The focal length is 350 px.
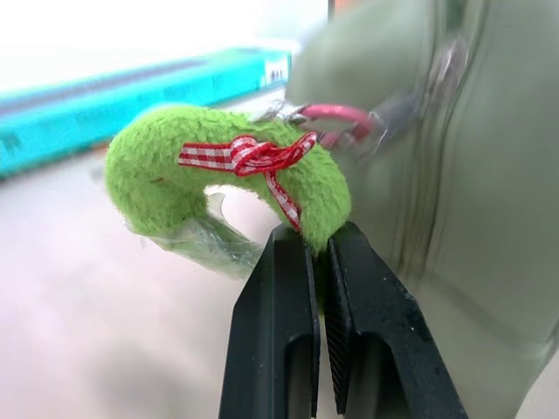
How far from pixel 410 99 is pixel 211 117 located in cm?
5.0

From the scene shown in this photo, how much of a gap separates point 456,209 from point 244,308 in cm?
6.3

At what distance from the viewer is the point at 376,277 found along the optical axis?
68 millimetres

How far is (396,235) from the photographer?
10.6 cm

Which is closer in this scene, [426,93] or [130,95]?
[426,93]

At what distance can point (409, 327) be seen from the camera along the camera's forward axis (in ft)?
0.200

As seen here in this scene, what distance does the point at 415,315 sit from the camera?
6.3 cm

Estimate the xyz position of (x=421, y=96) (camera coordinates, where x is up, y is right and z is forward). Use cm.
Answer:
(2.9, 3.5, 8.5)

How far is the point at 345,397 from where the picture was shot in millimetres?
69

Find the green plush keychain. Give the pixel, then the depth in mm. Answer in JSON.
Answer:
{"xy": [218, 179], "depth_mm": 82}

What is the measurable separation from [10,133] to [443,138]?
348 mm

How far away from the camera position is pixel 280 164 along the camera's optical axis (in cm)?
7.5

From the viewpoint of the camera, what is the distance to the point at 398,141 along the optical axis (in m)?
0.089

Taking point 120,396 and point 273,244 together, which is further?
point 120,396

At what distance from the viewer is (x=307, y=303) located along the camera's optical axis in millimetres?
64

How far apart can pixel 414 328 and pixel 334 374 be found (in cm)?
2.2

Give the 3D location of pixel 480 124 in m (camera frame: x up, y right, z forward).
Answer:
(0.021, 0.048, 0.082)
